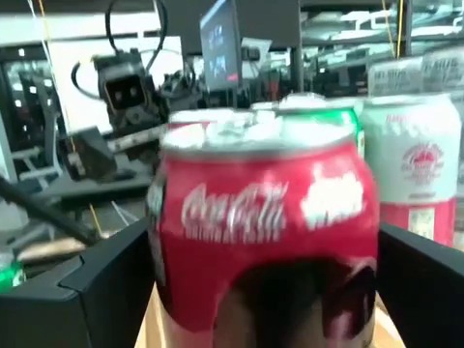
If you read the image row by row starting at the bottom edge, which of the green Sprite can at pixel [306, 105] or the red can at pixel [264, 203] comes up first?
the red can
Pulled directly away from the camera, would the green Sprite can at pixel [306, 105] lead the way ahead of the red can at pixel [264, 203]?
yes
